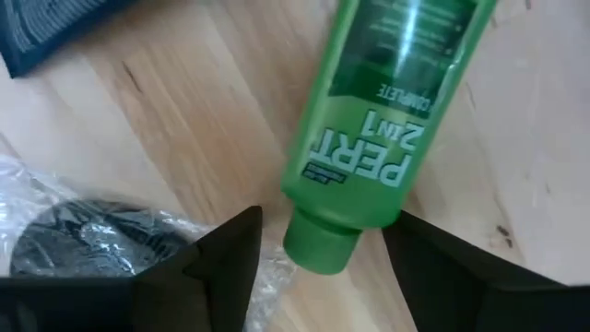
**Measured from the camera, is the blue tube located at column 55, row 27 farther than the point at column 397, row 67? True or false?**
True

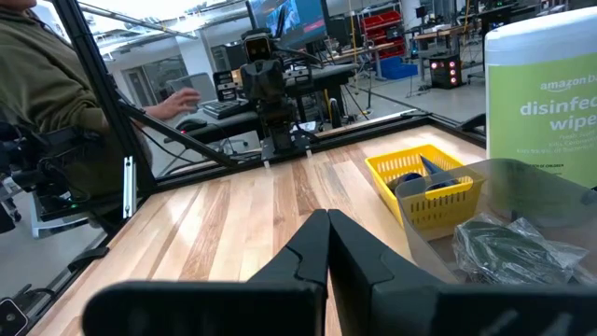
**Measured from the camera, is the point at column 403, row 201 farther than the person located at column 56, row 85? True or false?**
False

